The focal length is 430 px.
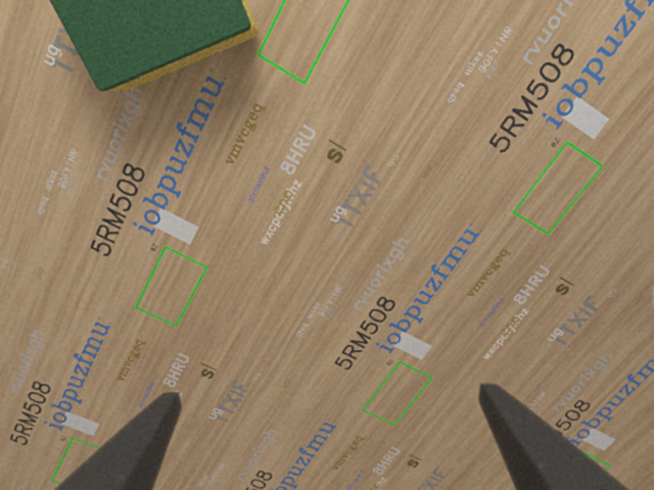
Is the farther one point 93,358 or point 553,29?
point 93,358

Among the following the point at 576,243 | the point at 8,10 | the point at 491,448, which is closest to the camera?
the point at 8,10

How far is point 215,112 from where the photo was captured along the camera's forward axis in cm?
28.6

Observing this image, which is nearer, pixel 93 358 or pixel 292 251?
pixel 292 251

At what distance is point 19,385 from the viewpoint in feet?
1.180

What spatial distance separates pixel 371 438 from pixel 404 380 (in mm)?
70

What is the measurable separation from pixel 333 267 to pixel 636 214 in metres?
0.231

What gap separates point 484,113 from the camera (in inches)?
11.44

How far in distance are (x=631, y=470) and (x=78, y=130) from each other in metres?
0.566

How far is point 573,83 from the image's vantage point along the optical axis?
0.935 ft

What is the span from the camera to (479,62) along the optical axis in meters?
0.279

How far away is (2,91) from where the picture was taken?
0.910 feet

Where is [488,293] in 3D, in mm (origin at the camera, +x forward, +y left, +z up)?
(340, -130, -39)

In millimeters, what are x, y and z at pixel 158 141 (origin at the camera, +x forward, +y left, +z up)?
(291, 115, 71)

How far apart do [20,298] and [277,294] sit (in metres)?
0.199

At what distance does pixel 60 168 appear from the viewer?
29.6 cm

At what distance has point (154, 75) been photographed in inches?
10.19
